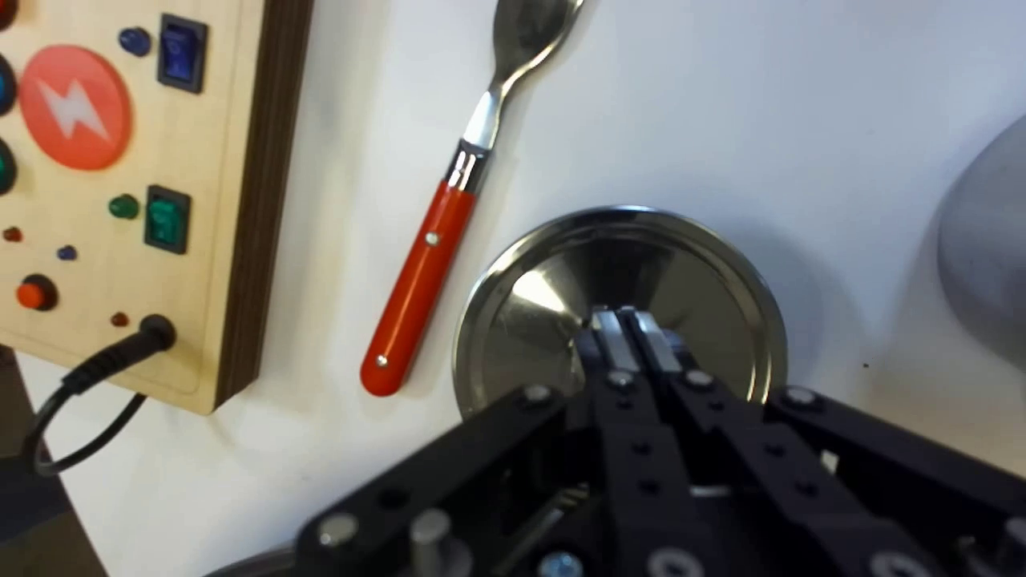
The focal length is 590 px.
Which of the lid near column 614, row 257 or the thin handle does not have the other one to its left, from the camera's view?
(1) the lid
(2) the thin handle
(2)
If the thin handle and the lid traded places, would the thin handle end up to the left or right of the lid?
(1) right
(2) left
(1)
